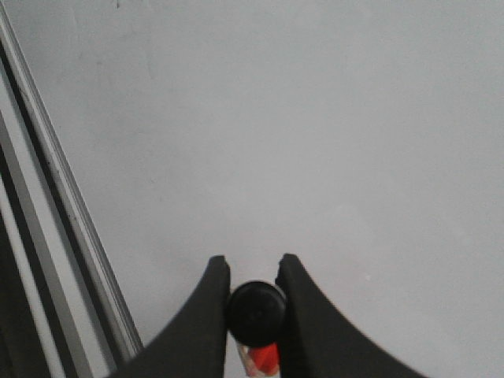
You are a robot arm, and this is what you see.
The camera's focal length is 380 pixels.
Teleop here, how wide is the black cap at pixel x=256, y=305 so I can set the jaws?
Approximately 1.3 cm.
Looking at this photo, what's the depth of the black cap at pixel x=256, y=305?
Approximately 8.7 cm.
